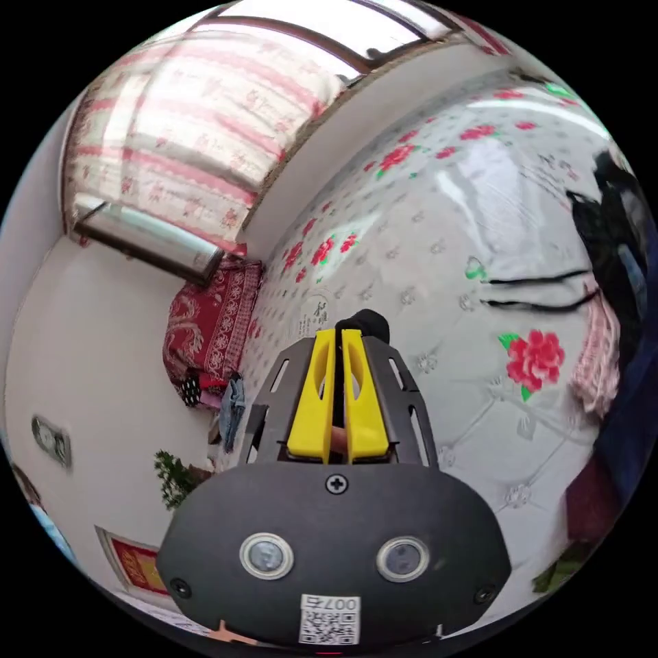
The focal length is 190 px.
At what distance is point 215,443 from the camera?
3.817 feet

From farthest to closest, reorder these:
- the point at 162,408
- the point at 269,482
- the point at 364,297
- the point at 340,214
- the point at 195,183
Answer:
the point at 162,408 > the point at 195,183 > the point at 340,214 > the point at 364,297 > the point at 269,482

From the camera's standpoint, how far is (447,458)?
201 mm

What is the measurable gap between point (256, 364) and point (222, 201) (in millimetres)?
1254

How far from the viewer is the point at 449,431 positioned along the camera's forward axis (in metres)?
0.22

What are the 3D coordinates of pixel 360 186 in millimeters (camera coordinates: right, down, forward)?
(157, -696, 748)

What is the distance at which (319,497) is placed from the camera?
4.1 centimetres

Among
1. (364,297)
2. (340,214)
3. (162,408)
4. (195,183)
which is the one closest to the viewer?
(364,297)

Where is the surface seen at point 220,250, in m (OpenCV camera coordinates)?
(-0.972, -0.750, 1.497)

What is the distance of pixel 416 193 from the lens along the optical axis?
0.44m

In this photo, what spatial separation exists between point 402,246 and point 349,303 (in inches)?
7.89

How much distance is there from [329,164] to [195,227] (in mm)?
1138

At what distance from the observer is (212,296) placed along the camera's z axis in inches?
53.80

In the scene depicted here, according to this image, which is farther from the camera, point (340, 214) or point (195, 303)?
point (195, 303)

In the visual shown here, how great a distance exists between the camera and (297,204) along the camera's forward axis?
4.050ft

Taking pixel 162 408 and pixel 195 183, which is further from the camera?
pixel 162 408

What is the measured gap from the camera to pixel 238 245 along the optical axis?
1.43 m

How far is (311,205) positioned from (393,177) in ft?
2.69

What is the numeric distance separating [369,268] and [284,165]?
1.10m

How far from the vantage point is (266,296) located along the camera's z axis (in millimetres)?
1252

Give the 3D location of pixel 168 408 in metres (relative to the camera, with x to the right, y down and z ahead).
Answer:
(-1.363, 0.642, 1.235)

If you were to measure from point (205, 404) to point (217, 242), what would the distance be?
4.064ft

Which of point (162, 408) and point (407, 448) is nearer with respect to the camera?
point (407, 448)
